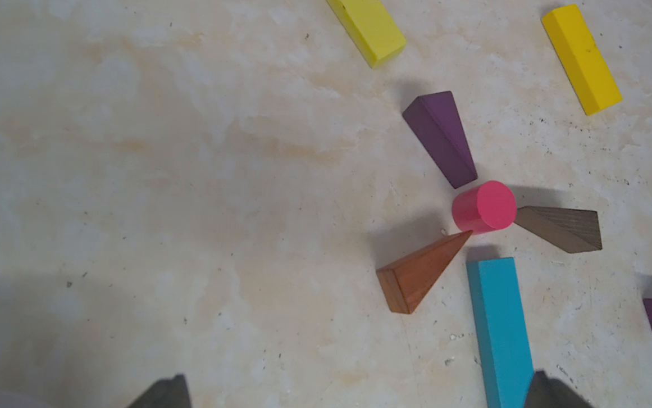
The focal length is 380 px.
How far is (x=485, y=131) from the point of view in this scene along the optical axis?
27.9 cm

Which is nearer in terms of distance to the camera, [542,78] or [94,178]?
[94,178]

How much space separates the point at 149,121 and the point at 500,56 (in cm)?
26.6

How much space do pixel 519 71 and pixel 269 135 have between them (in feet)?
0.70

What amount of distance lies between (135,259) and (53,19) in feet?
0.46

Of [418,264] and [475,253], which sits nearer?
[418,264]

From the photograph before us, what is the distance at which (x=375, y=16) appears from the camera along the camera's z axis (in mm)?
257

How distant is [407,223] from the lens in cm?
25.1

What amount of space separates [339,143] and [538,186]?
0.523ft

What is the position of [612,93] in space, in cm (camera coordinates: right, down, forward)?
(24.1, -8.7, 29.7)

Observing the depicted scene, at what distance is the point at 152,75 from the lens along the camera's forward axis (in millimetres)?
230

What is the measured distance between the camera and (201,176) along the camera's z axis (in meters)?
0.23

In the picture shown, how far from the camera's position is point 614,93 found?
297 millimetres

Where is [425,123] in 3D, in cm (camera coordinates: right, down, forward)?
(6.8, -5.0, 24.7)

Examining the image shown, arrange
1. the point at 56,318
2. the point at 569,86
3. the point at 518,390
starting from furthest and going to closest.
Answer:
the point at 569,86
the point at 518,390
the point at 56,318

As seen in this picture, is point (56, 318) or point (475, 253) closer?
point (56, 318)

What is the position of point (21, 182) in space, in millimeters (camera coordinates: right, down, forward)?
(-158, -11, 206)

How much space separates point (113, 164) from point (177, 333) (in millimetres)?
94

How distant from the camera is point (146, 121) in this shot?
0.22 meters

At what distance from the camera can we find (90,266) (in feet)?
0.68

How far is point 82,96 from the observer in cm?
21.9

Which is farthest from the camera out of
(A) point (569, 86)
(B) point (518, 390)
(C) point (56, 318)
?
(A) point (569, 86)

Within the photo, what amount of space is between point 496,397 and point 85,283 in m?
0.24
